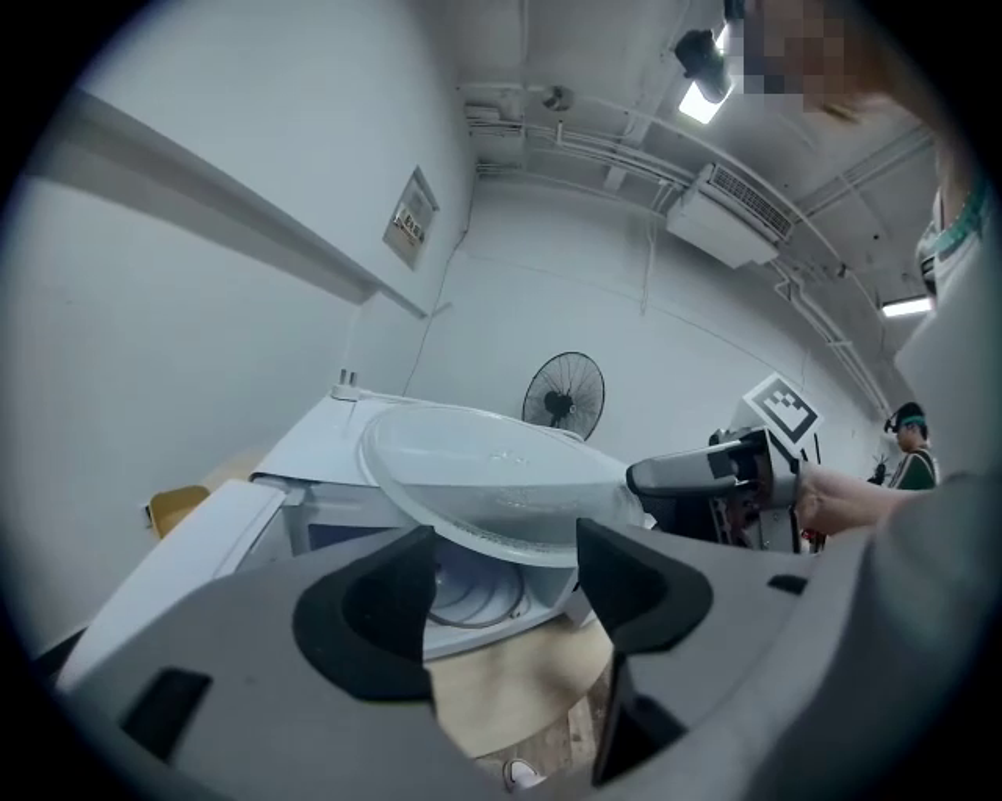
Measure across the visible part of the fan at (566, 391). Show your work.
Physical span ~ 53.0 cm
Edges: (533, 381), (603, 402)
Span in pixels = sqrt((603 - 533)**2 + (402 - 381)**2) = 73 px
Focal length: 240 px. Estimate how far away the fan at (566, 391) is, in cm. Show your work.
Depth = focal length * physical span / span in pixels = 240 * 53.0 / 73 = 174.2 cm
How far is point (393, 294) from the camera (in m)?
1.358
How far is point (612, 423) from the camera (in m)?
1.872
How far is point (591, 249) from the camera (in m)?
1.780
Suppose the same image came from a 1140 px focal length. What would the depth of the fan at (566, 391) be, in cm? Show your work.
Depth = focal length * physical span / span in pixels = 1140 * 53.0 / 73 = 827.7 cm
